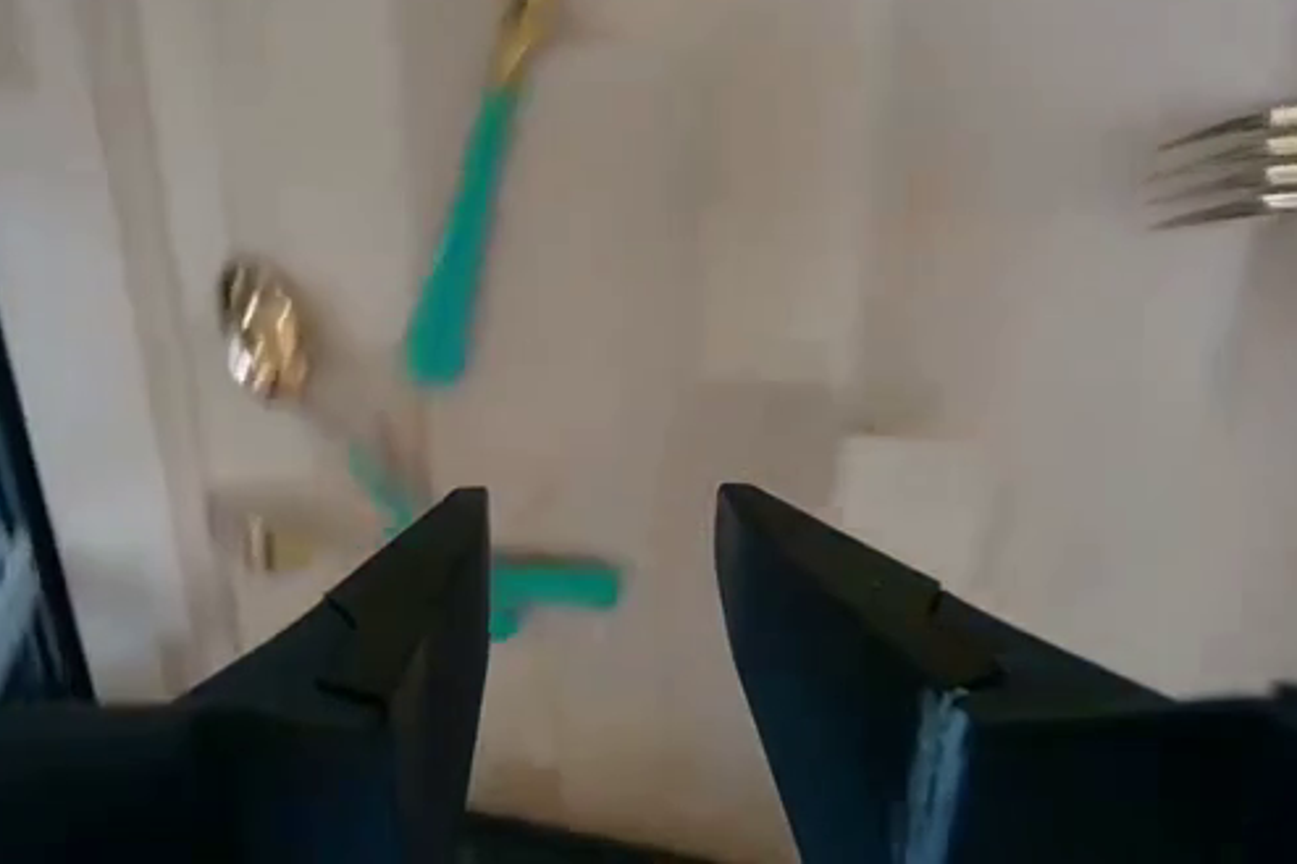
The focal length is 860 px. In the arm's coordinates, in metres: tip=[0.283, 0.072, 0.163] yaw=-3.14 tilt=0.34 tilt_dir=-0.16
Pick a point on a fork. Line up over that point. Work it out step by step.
Fork: at (1282, 158)
Where the gripper would land: (741, 294)
Offset right in the picture ≈ 0.128 m
Offset up in the picture ≈ 0.042 m
Picture right, in the arm's axes = (cos(yaw), sin(yaw)) = (cos(-3.14), sin(-3.14)) = (-1.000, -0.002)
Picture up, in the arm's axes = (-sin(yaw), cos(yaw)) = (0.002, -1.000)
Move = offset right · picture right + offset up · picture up = 0.128 · (-1.000, -0.002) + 0.042 · (0.002, -1.000) = (-0.128, -0.042) m
New position = tip + move = (0.283, 0.072) + (-0.128, -0.042) = (0.155, 0.030) m
Distance to move = √((-0.128)² + (-0.042)²) = 0.135 m
Already lined up (within 0.02 m)? 0.135 ≥ 0.02, so no
